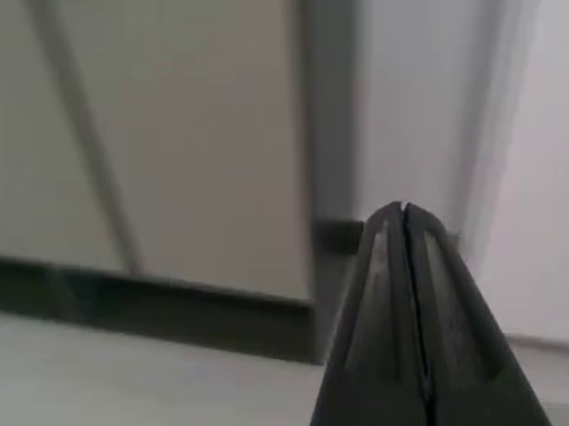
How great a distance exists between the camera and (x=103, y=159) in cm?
61.5

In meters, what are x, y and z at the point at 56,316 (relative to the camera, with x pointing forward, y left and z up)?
(0.857, 0.344, -0.161)

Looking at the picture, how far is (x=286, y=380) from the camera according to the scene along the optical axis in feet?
2.414

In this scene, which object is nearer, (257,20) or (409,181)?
(257,20)

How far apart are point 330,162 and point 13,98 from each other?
34.1cm

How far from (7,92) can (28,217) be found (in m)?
0.179

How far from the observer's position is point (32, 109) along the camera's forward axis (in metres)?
0.606

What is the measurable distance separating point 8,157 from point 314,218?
36.4cm

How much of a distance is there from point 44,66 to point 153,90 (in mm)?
117

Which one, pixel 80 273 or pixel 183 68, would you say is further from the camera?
pixel 80 273

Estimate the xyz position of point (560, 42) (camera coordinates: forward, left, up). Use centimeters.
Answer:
(38.6, -21.1, 13.2)

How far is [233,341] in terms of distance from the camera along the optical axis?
78.2cm

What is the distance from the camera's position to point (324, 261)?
26.22 inches

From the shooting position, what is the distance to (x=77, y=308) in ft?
2.672

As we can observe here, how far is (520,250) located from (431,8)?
1.043 feet

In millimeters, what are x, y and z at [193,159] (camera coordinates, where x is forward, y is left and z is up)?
(577, 93, 55)

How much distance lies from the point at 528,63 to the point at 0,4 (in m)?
0.480

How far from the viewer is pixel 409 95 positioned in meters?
0.715

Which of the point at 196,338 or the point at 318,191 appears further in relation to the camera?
the point at 196,338

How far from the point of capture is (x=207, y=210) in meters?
0.618

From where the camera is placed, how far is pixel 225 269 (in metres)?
0.676
